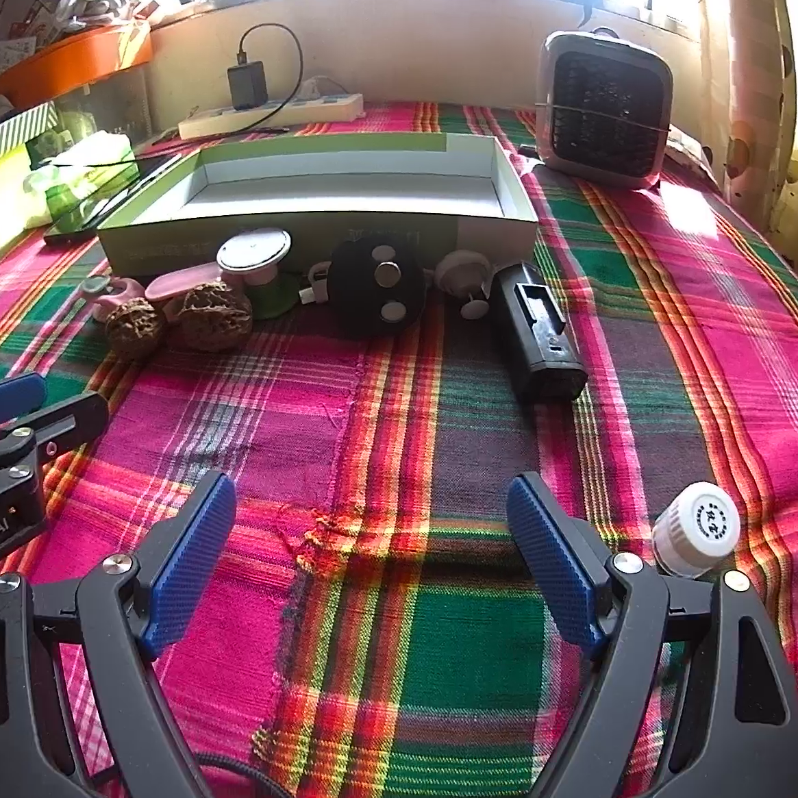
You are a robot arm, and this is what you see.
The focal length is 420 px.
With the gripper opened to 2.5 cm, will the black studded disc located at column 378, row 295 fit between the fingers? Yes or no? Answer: No.
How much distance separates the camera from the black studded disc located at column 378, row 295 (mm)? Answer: That's 172 mm.
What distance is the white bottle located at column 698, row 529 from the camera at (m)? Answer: 0.088 m or so.
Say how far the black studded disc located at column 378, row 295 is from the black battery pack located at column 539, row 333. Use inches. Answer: roughly 2.6 in
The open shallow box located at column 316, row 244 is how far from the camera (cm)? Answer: Estimated at 19.5 cm.
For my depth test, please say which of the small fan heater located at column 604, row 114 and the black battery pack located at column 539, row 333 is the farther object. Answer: The small fan heater, by depth.
